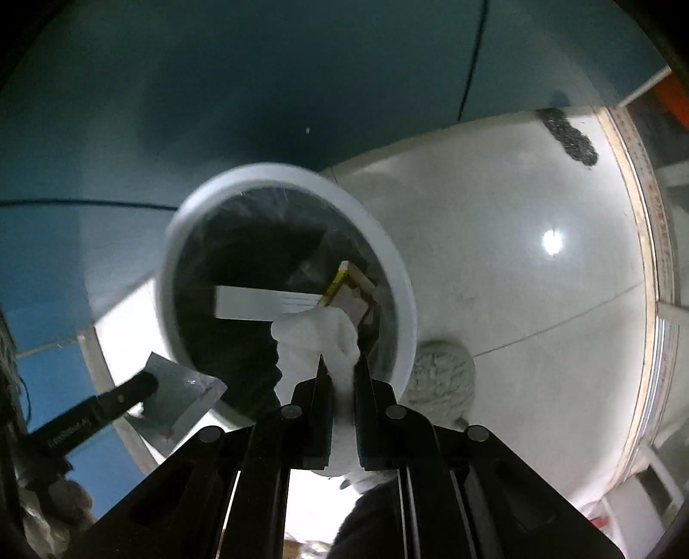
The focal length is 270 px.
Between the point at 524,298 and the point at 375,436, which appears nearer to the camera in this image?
the point at 375,436

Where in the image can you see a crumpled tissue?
(317, 339)

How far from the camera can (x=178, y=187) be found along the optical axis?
0.215 meters

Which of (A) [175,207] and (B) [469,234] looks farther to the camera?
(B) [469,234]

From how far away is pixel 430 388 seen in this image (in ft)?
1.305

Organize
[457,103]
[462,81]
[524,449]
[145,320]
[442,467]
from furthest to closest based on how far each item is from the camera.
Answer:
[145,320] > [524,449] > [457,103] > [462,81] > [442,467]

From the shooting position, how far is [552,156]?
29.0 centimetres

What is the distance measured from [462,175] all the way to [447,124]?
0.283 ft

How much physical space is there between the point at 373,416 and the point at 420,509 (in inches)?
1.55

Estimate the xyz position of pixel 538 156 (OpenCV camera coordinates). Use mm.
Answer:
(313, -218, 299)

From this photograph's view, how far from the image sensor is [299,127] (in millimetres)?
206

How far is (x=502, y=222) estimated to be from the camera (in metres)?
0.336

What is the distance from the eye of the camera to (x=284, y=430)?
0.070 metres

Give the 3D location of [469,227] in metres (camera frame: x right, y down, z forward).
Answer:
(0.184, -0.095, 0.351)

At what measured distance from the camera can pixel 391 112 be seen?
0.221 metres

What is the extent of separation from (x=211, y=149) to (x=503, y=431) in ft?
1.919

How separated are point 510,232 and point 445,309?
0.157 metres

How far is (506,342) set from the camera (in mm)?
359
